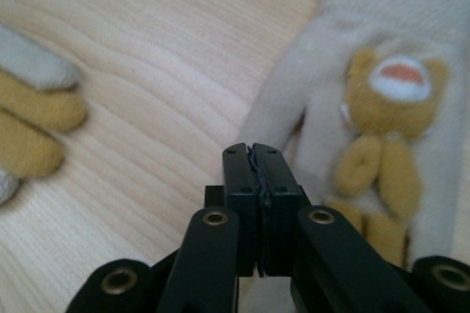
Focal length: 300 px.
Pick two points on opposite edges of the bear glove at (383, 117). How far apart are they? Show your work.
True size ~ 9.5 cm
Edge pixels: (254, 103), (463, 126)
Size in pixels = sqrt((463 - 254)**2 + (126 - 103)**2) = 210 px
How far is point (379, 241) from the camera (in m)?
0.11
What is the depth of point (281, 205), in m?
0.07
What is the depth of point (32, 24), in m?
0.17
